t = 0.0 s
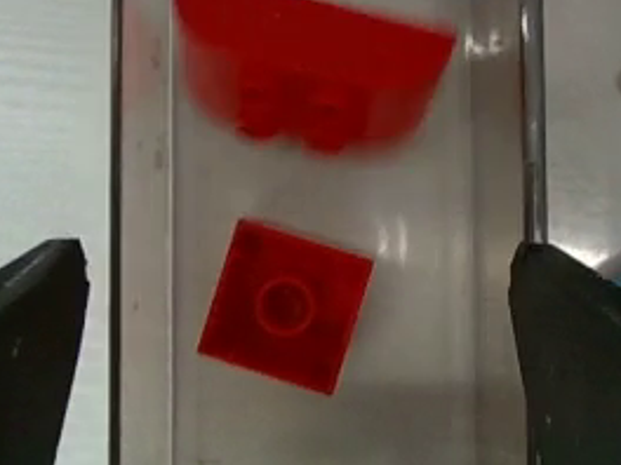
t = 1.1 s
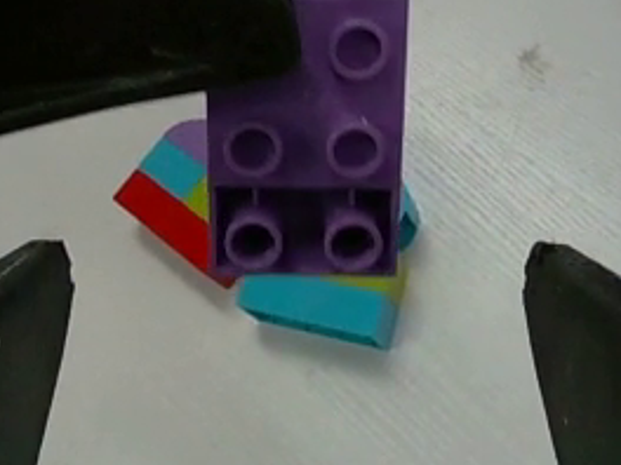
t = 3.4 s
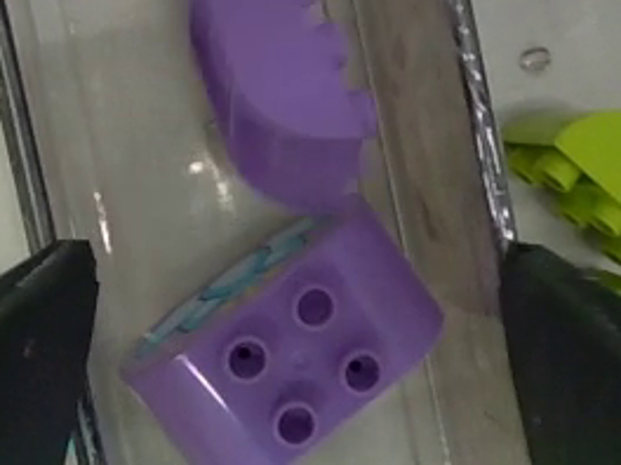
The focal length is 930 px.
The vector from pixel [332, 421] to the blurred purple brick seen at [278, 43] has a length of 3.0 inches.
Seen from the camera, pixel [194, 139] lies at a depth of 8.3 inches.
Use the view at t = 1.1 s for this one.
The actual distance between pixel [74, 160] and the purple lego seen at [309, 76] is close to 14.6 inches.
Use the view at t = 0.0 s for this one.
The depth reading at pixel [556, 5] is 9.0 inches.
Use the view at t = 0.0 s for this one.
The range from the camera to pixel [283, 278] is 8.1 inches.
